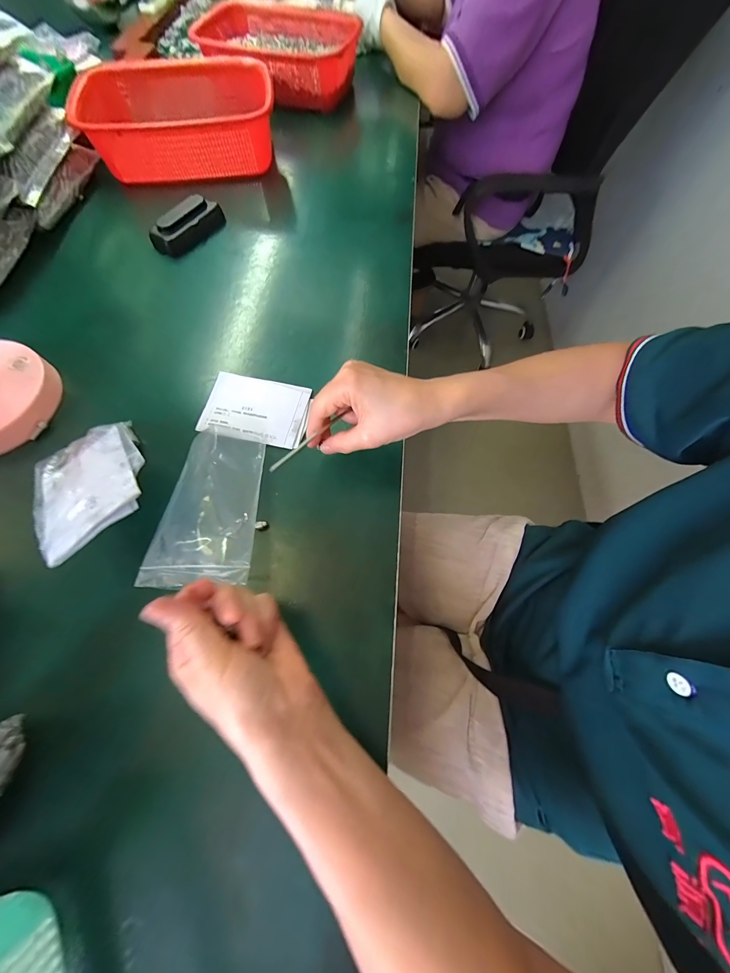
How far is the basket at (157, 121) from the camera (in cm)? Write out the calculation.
Edges: (66, 118), (273, 108)
True size ≈ 33.0 cm
Size in pixels = sqrt((273 - 66)^2 + (118 - 108)^2) = 207 px
Focal length ≈ 320 px
Distance from the camera = focal length * true size / size in pixels = 320 * 33.0 / 207 = 51.0 cm
